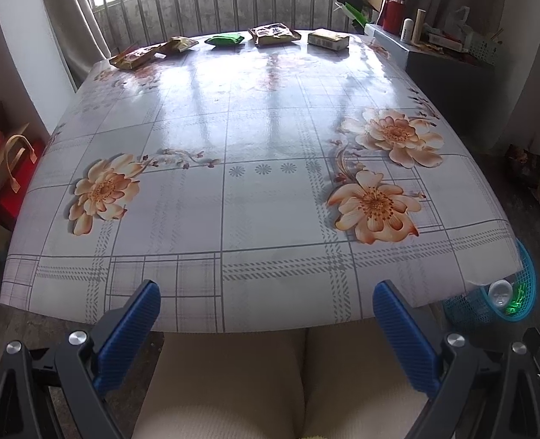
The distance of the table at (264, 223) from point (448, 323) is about 69 centimeters.
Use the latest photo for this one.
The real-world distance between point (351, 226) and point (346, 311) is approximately 7 centimeters.
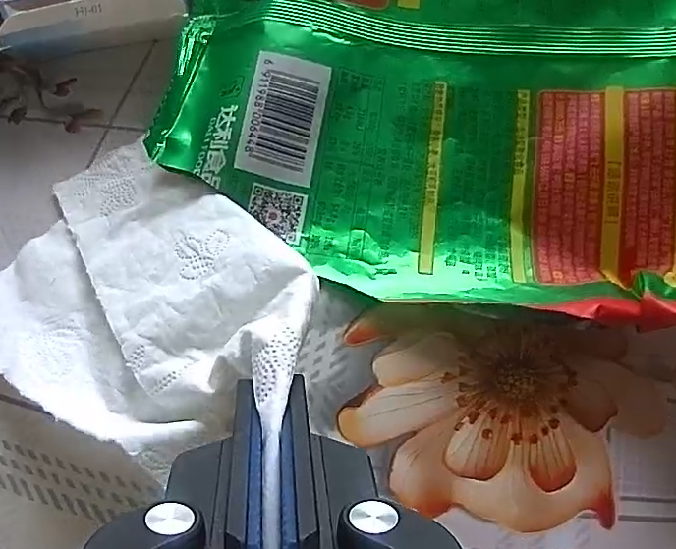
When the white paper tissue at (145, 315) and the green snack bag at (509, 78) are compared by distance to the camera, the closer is the white paper tissue.
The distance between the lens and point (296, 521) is 9 centimeters.
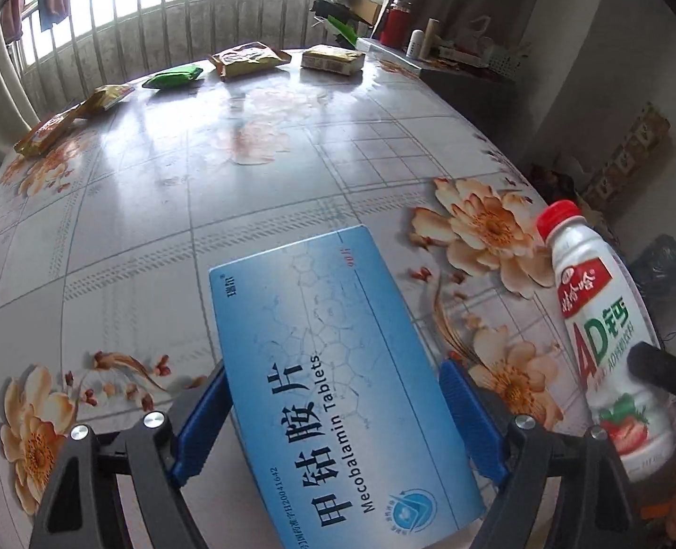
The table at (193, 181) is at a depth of 18 centimeters.
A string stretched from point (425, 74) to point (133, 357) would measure 89 centimeters.
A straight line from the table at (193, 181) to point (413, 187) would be 16 centimeters long.
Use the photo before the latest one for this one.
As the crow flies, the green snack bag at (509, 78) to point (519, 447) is 11 centimeters.
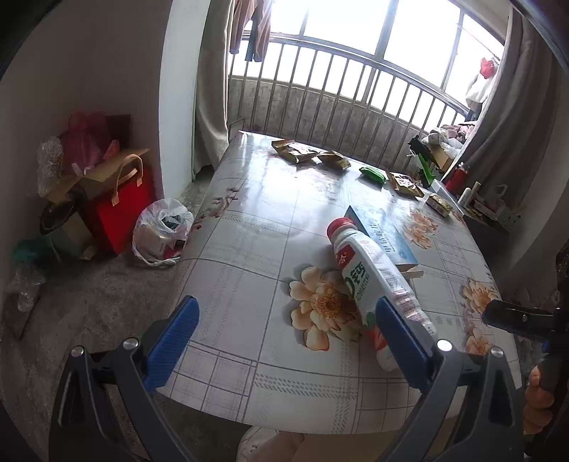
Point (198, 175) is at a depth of 128 centimeters.
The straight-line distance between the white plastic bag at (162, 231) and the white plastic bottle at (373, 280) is 82 centimeters.
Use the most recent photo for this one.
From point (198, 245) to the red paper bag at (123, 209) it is 72 centimeters.
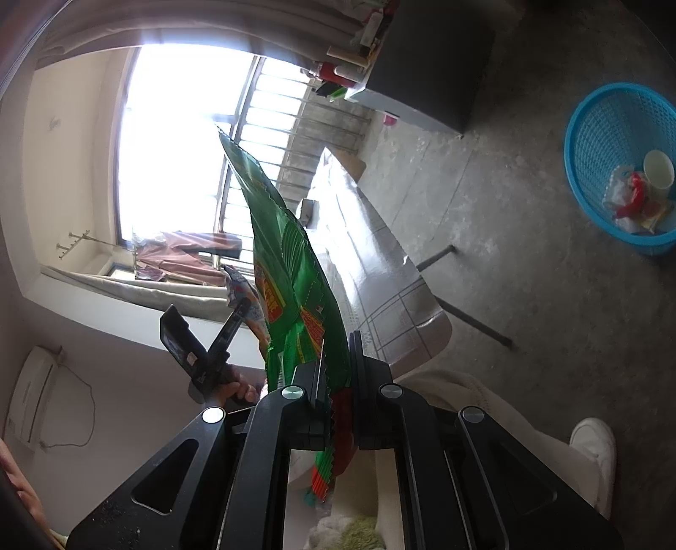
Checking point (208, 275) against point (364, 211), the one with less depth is point (364, 211).
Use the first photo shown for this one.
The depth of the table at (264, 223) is 22 centimeters.
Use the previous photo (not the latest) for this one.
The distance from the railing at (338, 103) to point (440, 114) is 106 centimeters.
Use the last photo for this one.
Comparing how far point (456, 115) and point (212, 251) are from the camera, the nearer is point (456, 115).
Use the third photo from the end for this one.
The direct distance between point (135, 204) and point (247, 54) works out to 29 centimeters.
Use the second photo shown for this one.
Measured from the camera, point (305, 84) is 18 centimeters away.
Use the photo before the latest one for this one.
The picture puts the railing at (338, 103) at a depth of 172 centimeters.
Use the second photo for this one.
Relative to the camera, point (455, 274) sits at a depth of 16 centimeters.
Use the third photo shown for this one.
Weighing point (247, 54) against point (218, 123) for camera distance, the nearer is point (218, 123).
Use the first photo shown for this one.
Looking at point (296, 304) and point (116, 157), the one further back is point (116, 157).
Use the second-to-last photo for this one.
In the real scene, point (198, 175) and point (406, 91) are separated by 195 centimeters, point to point.
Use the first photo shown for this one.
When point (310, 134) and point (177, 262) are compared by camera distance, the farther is point (310, 134).
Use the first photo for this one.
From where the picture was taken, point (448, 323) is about 57 centimeters away.
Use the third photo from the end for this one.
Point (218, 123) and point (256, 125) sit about 4 centimeters from each other.
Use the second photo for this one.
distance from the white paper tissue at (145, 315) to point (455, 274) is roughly 8 centimeters
